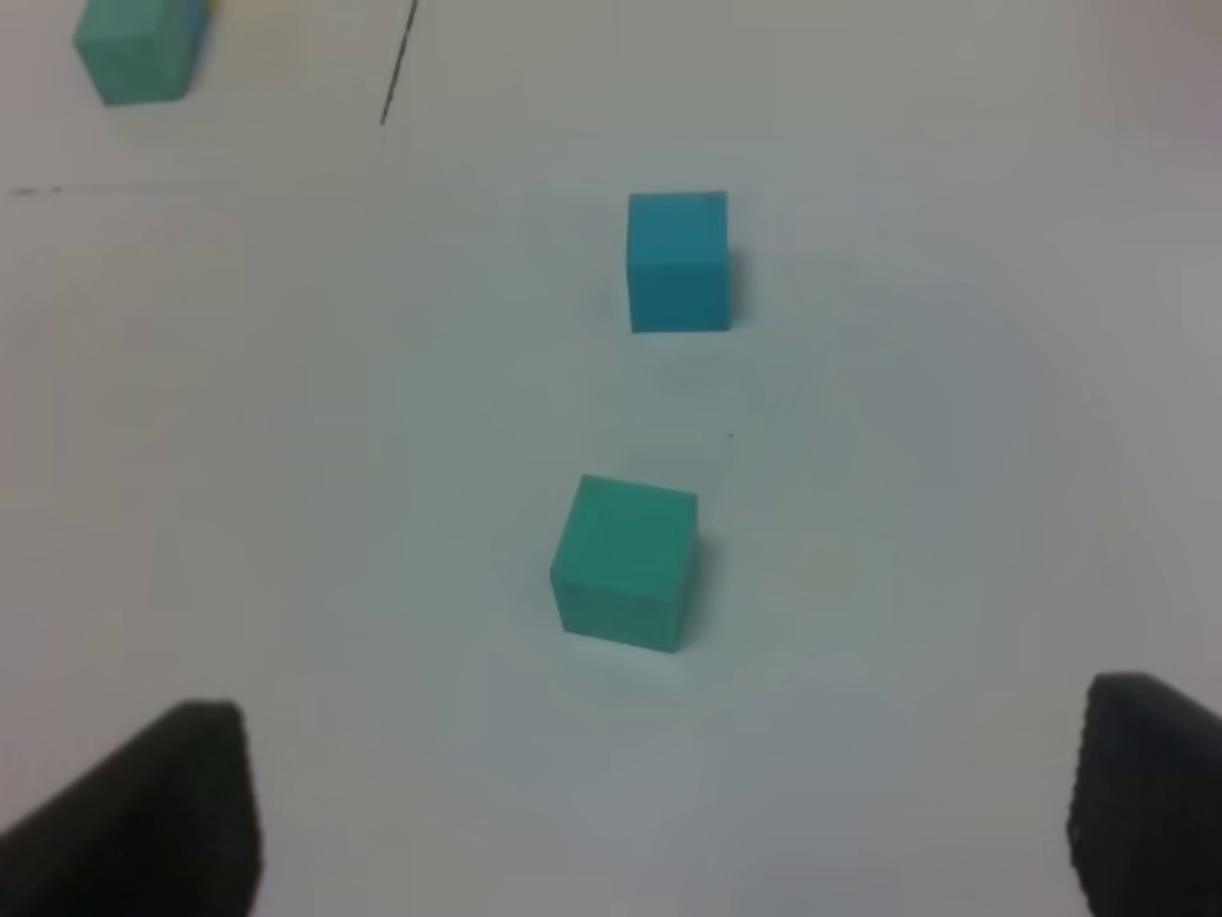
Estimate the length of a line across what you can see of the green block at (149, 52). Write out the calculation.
Actual size: about 5.9 cm
Edges: (79, 52), (195, 52)
Size in the image = 195 - 79 = 116 px
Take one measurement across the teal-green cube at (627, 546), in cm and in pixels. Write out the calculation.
Actual size: about 5.3 cm
Edges: (610, 638), (640, 485)
Size in the image = sqrt((640 - 610)^2 + (638 - 485)^2) = 156 px
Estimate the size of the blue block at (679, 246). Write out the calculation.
Actual size: about 5.4 cm
Edges: (679, 193), (679, 329)
Size in the image = 329 - 193 = 136 px
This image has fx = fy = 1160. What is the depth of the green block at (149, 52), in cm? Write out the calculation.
Distance = focal length * actual size / size in the image = 1160 * 5.9 / 116 = 59.0 cm
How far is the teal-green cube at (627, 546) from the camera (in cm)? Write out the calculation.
Distance = focal length * actual size / size in the image = 1160 * 5.3 / 156 = 39.4 cm
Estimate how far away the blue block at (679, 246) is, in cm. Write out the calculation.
Distance = focal length * actual size / size in the image = 1160 * 5.4 / 136 = 46.1 cm
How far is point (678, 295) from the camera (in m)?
0.463
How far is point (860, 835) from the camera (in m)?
0.352
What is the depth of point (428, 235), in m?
0.527
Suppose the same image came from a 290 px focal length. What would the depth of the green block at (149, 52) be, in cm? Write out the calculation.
Distance = focal length * actual size / size in the image = 290 * 5.9 / 116 = 14.8 cm
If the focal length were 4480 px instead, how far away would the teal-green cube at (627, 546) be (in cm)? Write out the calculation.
Distance = focal length * actual size / size in the image = 4480 * 5.3 / 156 = 152.2 cm
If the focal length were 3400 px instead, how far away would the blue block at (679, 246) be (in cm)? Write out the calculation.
Distance = focal length * actual size / size in the image = 3400 * 5.4 / 136 = 135.0 cm
